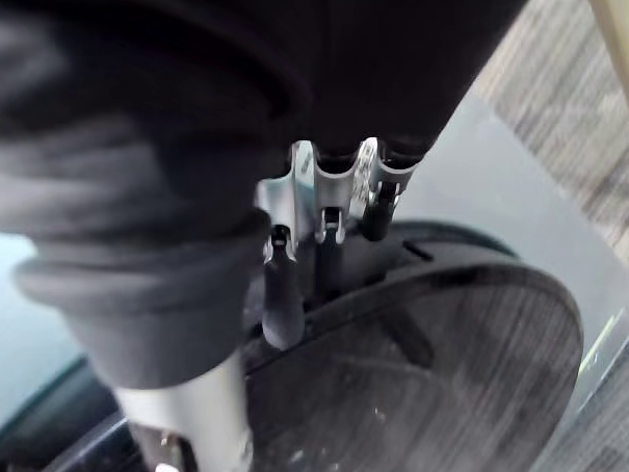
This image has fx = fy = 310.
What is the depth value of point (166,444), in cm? 7.0 cm.
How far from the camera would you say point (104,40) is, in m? 0.036 m.
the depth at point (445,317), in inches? 7.5 in.
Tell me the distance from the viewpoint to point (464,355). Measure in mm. 211 mm.
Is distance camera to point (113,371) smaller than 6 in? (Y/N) Y.
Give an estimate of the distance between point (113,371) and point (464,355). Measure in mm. 211 mm.
